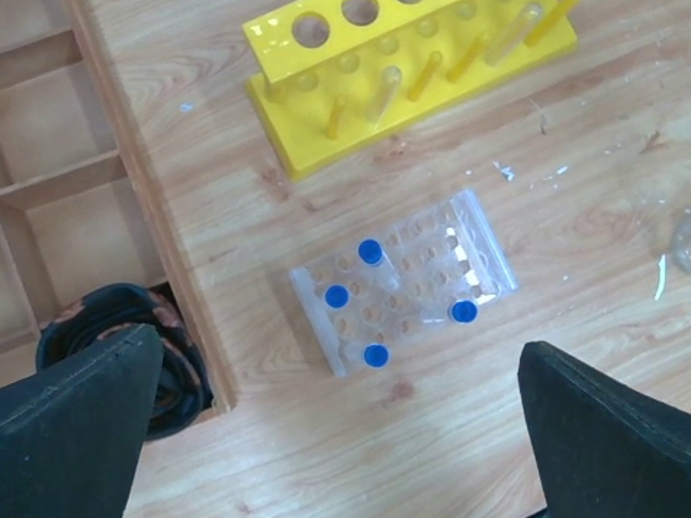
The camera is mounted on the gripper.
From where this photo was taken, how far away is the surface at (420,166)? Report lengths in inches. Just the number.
17.7

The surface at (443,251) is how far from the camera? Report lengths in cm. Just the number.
43.5

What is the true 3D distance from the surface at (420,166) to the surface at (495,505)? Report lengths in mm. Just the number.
242

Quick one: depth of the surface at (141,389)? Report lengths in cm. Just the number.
13.8

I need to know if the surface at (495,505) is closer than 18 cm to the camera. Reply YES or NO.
NO

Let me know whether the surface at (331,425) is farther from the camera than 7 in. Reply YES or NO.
YES

